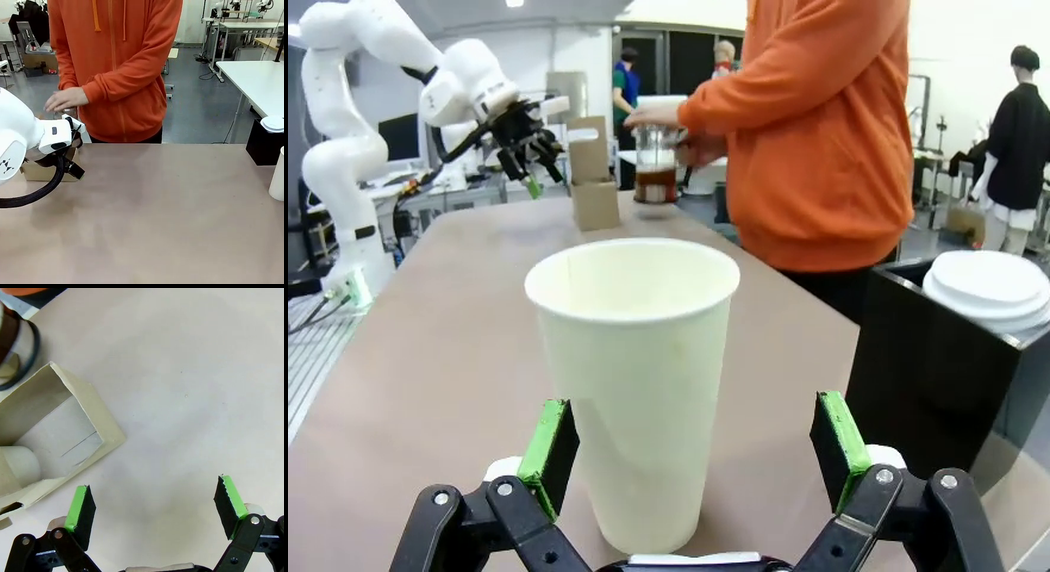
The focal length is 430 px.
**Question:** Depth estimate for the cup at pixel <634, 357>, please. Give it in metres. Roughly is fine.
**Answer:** approximately 0.15m

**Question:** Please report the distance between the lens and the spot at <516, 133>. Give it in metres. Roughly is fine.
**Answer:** approximately 0.72m

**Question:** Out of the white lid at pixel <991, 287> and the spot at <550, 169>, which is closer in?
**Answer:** the white lid at pixel <991, 287>

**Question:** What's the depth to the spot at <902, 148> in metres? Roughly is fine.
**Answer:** approximately 0.58m

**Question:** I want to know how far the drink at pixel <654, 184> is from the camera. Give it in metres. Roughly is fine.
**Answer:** approximately 0.93m

